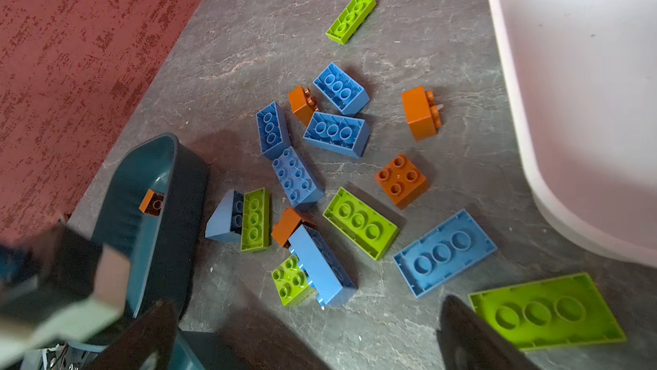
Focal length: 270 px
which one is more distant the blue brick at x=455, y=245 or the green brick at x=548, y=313 The blue brick
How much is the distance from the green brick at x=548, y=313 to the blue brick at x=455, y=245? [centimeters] 5.7 centimeters
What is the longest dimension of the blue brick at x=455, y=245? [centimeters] 6.4 centimeters
